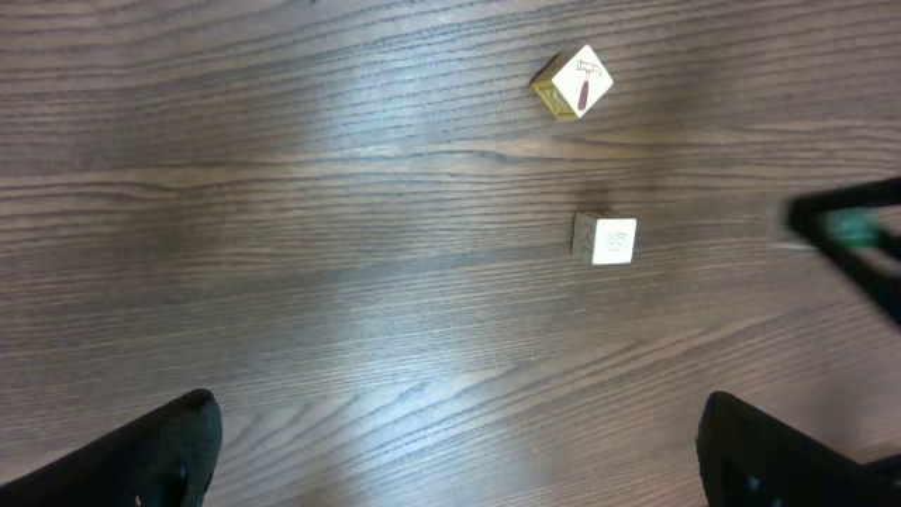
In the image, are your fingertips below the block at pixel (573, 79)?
yes
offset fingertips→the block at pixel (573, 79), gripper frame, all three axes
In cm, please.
7.1 to the right / 4.7 up / 21.2 forward
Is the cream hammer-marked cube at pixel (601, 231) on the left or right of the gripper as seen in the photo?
right
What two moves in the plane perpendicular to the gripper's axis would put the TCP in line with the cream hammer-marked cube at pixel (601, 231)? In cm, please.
9.7 to the right / 4.5 down
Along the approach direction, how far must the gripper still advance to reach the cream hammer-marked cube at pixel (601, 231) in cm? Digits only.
20.3
